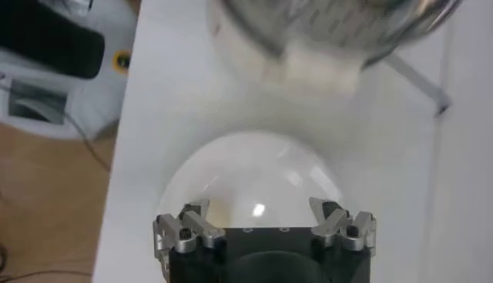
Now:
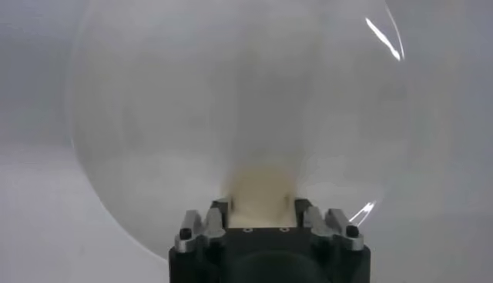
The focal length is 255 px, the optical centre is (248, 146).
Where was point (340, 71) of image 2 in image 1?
[302, 205]
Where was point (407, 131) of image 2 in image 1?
hidden
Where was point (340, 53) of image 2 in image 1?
[302, 196]
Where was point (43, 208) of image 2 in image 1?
[130, 273]
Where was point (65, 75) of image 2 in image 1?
[154, 202]
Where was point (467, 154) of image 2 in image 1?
[383, 257]
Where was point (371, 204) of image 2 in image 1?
out of view
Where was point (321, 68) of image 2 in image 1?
[291, 204]
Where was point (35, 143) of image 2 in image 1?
[133, 236]
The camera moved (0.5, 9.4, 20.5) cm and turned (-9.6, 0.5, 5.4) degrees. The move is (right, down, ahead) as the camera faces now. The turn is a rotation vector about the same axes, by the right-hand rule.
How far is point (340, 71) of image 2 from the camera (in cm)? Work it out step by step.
Same point in image 1: (302, 205)
Lens distortion: small
Corrected for the turn = (302, 205) rotated by (9.6, -0.5, -5.4) degrees = (302, 156)
Disparity in y = 156 − 71 = 85 px
Pixels from centre = 156 − 146 = 10 px
Depth = (focal length × move down − pixels from centre × move ahead) ÷ disparity = (255 × 9.4 − 10 × 20.5) ÷ 85 = (2397 − 205) ÷ 85 = 2192 ÷ 85 = 25.8 cm
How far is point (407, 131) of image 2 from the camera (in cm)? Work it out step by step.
Same point in image 1: hidden, so can't triangulate
Estimated depth ≈ 27.6 cm
